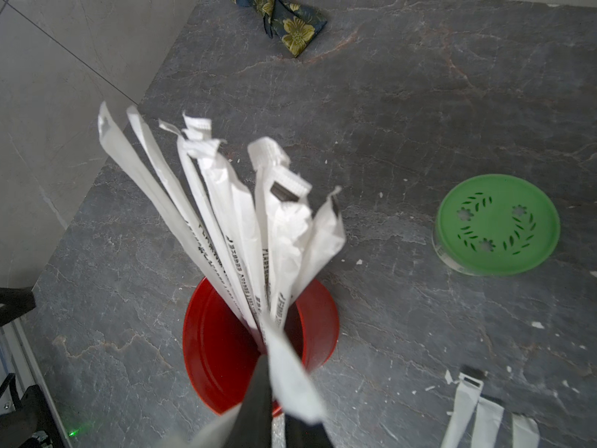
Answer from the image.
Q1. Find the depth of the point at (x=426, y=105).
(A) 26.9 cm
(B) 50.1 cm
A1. A

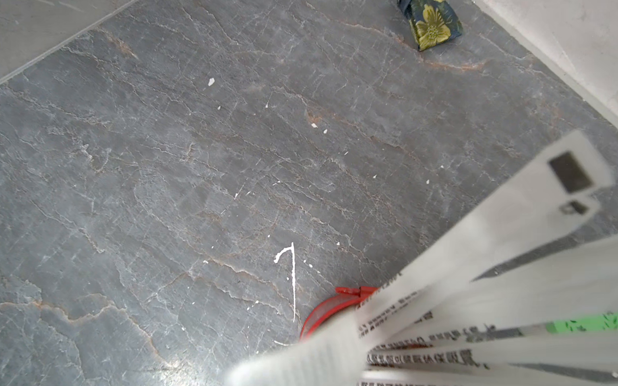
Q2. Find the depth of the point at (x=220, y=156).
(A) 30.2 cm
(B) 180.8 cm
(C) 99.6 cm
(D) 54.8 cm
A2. A

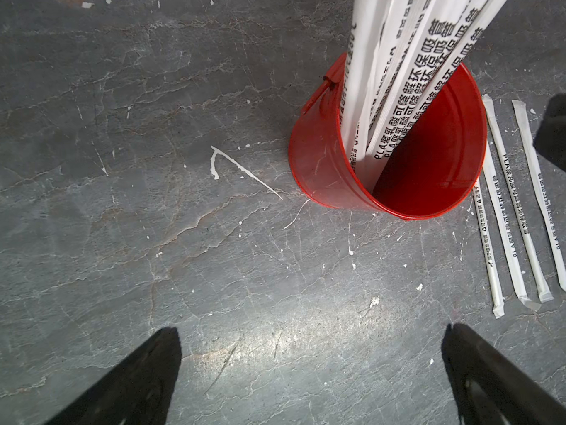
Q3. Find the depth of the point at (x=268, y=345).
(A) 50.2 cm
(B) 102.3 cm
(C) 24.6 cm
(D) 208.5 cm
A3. C

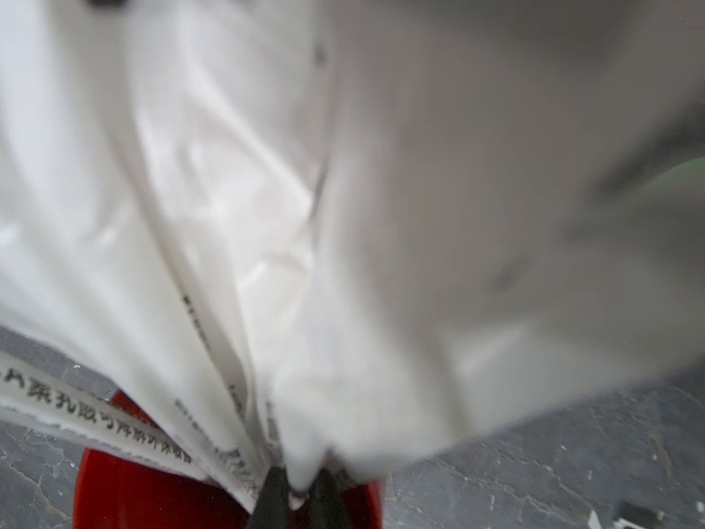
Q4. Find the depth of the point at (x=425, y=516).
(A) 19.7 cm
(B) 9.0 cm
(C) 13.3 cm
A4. A

